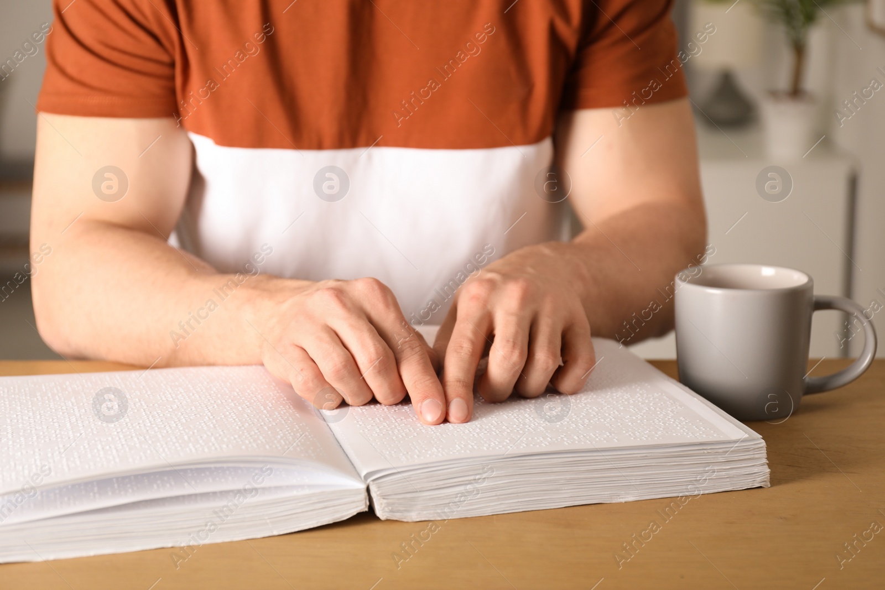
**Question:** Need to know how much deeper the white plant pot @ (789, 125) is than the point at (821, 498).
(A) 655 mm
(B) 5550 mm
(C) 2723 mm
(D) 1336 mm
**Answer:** (D) 1336 mm

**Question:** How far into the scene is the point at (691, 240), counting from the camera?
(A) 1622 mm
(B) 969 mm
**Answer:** (B) 969 mm

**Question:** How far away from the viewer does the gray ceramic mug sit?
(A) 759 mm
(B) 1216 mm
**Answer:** (A) 759 mm

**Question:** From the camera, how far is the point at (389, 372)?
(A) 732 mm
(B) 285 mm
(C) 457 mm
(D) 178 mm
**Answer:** (A) 732 mm

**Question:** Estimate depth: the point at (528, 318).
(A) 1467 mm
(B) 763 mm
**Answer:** (B) 763 mm

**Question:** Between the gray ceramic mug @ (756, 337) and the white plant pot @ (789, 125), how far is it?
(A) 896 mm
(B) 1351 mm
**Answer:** (B) 1351 mm

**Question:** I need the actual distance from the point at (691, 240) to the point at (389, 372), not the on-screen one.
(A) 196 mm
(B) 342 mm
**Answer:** (B) 342 mm

